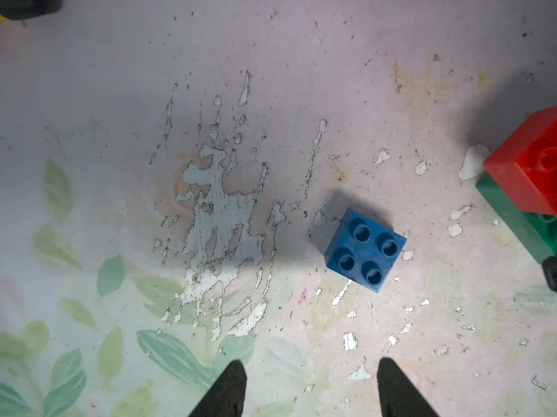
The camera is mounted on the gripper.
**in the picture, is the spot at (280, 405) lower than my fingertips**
yes

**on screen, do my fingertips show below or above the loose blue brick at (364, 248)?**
below

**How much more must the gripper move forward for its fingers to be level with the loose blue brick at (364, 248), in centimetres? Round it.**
4

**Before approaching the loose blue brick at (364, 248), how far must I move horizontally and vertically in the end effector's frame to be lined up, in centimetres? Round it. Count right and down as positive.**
(3, -2)

